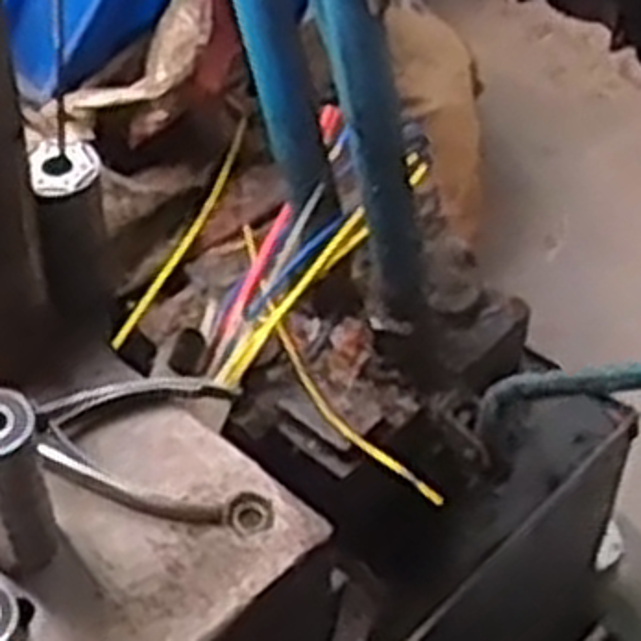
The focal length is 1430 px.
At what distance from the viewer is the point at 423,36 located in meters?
1.228

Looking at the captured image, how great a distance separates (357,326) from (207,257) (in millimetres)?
108

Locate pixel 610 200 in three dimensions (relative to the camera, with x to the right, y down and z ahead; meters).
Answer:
(0.274, -0.115, 1.401)

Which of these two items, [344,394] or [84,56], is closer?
[344,394]

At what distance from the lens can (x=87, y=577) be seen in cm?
57.4

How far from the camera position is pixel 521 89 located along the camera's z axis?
152.2cm

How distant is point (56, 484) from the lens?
0.597 m

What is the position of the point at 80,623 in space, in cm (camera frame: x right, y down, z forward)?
(-9.5, 12.0, 56.1)

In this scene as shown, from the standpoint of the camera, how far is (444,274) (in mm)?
811

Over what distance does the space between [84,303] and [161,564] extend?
0.146 m

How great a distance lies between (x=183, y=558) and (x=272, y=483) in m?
0.052

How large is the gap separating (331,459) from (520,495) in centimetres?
15.2

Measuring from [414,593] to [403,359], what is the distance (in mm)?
126

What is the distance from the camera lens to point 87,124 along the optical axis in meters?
0.830

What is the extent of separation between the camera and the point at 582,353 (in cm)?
126.4

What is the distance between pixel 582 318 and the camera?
1273 mm

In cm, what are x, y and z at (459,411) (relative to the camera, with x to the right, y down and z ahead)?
(7.1, 4.7, 75.9)

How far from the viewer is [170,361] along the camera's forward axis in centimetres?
73.8

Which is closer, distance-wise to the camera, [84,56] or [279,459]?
[279,459]

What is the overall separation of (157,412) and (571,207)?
2.766ft
